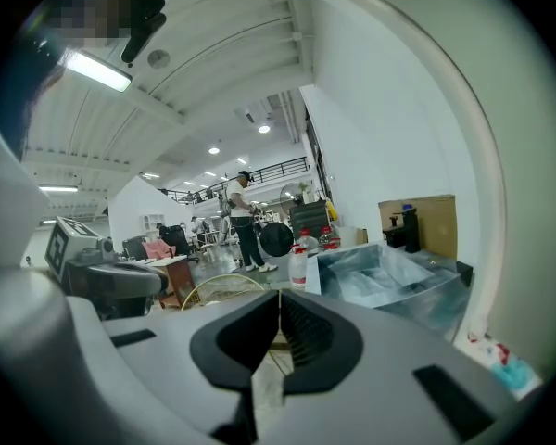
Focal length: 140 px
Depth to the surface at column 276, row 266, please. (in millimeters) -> approx. 2135 millimeters
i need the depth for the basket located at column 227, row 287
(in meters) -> approx. 1.834 meters
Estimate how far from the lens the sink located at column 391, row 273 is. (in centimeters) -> approx. 52.6 centimeters
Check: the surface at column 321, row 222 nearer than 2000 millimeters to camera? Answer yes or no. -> yes
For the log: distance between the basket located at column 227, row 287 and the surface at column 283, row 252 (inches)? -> approx. 37.3 inches
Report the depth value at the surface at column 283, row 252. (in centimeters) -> approx. 188.7 centimeters
